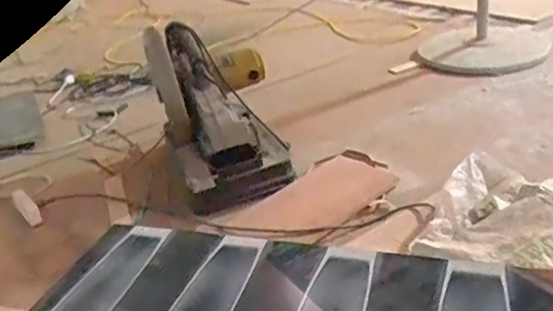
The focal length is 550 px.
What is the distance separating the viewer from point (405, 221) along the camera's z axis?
112.2 centimetres

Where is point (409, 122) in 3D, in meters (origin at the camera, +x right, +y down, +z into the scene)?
(0.348, -0.085, 1.436)

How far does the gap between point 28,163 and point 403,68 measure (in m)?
1.202

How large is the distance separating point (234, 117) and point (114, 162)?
52.2cm

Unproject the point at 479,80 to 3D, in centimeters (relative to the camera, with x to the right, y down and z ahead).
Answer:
(62.0, -23.0, 167.2)

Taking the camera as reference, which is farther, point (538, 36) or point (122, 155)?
point (538, 36)

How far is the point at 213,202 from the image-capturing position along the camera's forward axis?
4.011 ft

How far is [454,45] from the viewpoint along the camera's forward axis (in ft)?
6.337

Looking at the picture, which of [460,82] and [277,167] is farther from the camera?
[460,82]

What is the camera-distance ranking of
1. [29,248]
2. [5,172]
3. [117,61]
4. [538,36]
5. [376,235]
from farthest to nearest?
[117,61], [538,36], [5,172], [29,248], [376,235]

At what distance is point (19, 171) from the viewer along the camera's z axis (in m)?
1.547

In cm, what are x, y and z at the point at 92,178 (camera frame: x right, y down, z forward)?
(-51.5, 6.4, 153.3)

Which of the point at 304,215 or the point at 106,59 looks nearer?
the point at 304,215

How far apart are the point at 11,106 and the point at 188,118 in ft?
3.337

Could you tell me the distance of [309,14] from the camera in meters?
2.341

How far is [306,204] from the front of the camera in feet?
3.949

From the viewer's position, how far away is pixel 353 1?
2.542 metres

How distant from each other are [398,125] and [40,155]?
1013 millimetres

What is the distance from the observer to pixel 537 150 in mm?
1277

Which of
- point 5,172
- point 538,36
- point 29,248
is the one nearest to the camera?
point 29,248

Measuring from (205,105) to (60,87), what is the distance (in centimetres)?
111.2

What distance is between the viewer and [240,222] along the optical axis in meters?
1.174

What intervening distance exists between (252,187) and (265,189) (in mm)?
35
